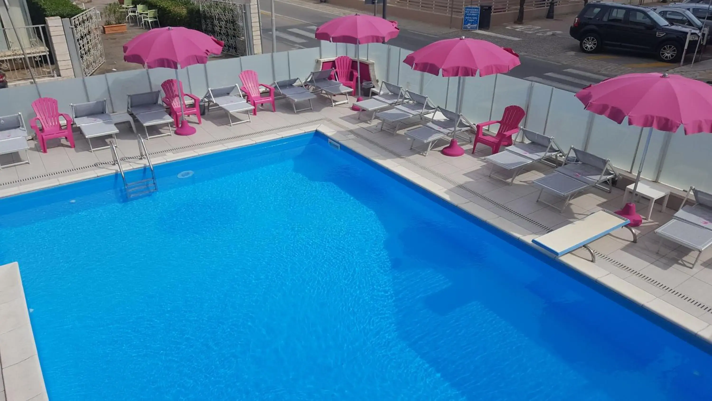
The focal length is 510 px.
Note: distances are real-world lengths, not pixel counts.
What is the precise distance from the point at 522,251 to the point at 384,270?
222cm

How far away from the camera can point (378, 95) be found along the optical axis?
13336mm

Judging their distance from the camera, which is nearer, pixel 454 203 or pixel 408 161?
pixel 454 203

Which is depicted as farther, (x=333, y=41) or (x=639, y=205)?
(x=333, y=41)

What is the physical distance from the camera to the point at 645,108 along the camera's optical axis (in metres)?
7.10

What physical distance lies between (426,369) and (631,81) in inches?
204

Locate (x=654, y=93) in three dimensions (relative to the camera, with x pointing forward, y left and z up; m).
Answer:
(7.21, -4.20, 1.51)

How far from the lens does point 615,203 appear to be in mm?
9086

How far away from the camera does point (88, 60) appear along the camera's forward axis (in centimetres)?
1559

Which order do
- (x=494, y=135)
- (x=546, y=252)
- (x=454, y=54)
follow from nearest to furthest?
(x=546, y=252) → (x=454, y=54) → (x=494, y=135)

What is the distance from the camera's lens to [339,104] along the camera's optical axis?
14.4m

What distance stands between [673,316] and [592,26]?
16.3 meters

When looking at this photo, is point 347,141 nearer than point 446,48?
No

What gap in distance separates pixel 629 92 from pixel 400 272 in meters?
4.27

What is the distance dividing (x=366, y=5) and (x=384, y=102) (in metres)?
20.0

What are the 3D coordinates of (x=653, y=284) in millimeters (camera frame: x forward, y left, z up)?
(7094, -4106, -1153)

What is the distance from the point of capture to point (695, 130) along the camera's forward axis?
6875mm

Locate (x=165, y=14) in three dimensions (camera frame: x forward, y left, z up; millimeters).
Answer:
(22281, 8260, 8064)

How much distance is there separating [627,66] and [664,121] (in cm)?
1280

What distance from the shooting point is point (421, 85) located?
1328cm

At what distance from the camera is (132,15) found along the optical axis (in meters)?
24.2

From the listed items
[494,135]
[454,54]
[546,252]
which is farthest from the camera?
[494,135]

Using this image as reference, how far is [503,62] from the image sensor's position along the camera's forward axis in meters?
9.74
